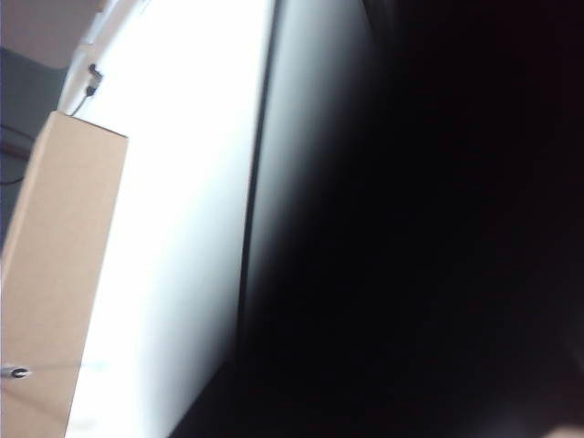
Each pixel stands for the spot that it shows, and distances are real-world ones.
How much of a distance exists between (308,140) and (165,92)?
0.193 m

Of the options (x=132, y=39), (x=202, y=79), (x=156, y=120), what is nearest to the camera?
(x=202, y=79)

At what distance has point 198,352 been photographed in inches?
7.29

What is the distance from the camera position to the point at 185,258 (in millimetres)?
220

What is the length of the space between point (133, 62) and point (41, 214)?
17.2cm

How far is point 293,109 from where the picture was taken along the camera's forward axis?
178 mm

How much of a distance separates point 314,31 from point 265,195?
75 mm

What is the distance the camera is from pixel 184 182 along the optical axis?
0.807 ft

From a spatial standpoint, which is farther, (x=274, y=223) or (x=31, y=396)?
(x=31, y=396)

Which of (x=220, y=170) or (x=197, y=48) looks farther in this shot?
(x=197, y=48)

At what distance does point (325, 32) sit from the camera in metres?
0.176

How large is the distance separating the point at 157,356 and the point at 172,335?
0.017 meters

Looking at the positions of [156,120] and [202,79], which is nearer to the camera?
[202,79]

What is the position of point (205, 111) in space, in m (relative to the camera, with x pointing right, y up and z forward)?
(-0.055, 0.063, 0.249)

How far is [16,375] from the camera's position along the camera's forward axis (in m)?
0.302

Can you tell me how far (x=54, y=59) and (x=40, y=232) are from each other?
651 millimetres

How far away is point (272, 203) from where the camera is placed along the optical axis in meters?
0.172

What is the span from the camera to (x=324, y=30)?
177mm

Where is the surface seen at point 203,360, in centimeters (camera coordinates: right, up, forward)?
(-4.0, -6.2, 18.0)

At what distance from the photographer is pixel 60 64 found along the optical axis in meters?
0.838

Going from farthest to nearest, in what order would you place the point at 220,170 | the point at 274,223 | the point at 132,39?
the point at 132,39 → the point at 220,170 → the point at 274,223

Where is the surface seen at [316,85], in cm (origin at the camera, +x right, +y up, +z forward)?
(0.8, 5.4, 17.0)

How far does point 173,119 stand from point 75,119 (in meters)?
0.143
